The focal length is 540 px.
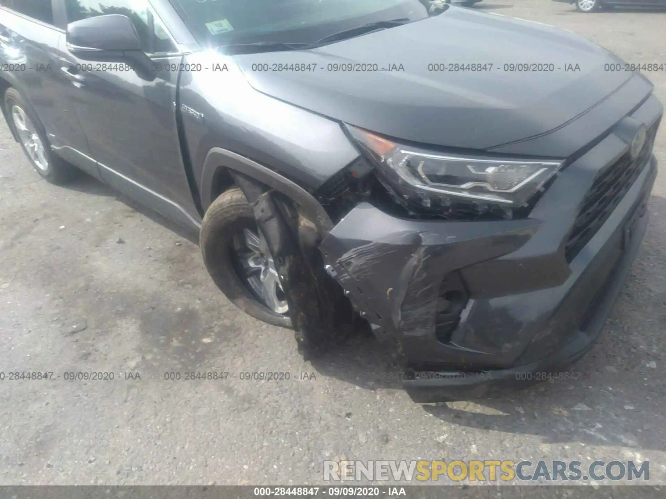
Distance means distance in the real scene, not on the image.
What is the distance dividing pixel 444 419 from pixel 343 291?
0.70 meters

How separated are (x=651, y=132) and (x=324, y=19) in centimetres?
164

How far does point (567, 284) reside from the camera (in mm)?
1886

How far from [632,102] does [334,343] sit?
5.48 ft

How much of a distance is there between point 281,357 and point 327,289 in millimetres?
610

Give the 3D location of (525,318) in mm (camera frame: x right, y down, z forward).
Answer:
(666, 240, 1865)

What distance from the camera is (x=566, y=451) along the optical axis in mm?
2102

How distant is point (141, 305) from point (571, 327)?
2329mm

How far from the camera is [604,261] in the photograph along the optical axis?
2.06m

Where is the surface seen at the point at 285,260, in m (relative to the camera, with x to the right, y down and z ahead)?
(-0.19, 0.05, 2.23)

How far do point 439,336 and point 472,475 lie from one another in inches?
22.8

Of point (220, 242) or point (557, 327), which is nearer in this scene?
point (557, 327)

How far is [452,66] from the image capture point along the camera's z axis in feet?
7.39

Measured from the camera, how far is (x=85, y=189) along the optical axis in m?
4.61

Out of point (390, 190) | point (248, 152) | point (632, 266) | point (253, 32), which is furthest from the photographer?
point (632, 266)

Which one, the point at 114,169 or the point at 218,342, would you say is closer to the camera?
the point at 218,342

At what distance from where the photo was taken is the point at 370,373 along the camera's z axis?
2.53 metres

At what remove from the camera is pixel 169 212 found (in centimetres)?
313

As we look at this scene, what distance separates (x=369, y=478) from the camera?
210cm

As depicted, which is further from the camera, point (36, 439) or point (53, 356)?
point (53, 356)

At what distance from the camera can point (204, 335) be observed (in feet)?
9.47

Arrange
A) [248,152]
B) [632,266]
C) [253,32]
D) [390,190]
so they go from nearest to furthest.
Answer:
[390,190], [248,152], [253,32], [632,266]

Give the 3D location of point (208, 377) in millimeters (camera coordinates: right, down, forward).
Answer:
(-602, 621, 2619)
